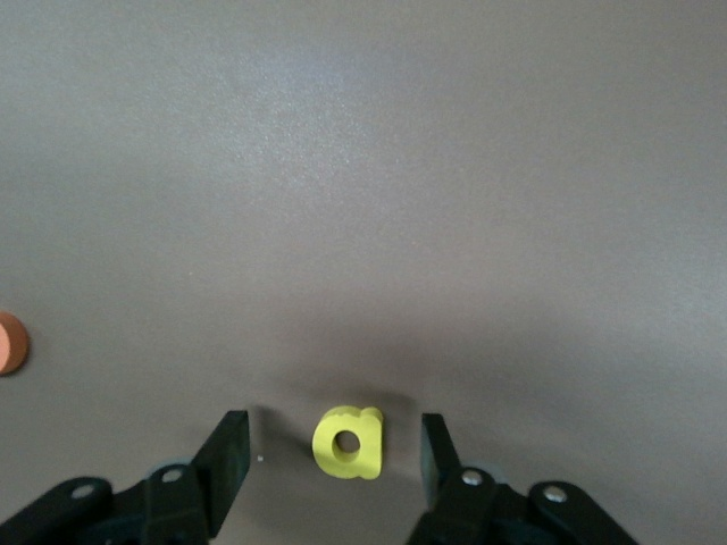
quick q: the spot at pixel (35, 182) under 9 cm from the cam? No
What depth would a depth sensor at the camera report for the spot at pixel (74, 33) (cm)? About 16.4 cm
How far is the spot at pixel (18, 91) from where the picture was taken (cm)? About 16.6 cm
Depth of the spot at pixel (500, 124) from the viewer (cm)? About 15.5 cm
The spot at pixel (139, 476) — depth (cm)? About 17.2 cm
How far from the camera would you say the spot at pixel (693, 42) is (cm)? About 14.9 cm
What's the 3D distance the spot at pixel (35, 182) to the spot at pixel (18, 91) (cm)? About 3.5 cm
